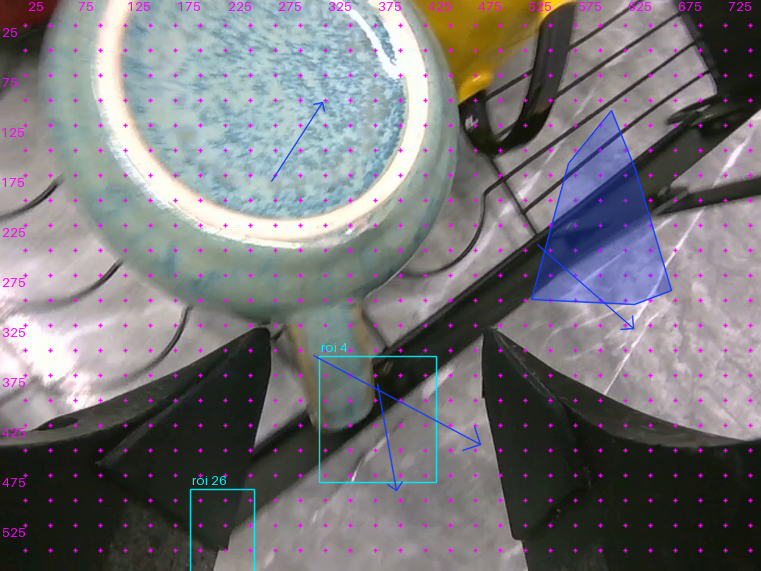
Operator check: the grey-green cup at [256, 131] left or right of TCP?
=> left
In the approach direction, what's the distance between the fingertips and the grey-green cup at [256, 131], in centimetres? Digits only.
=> 0.8
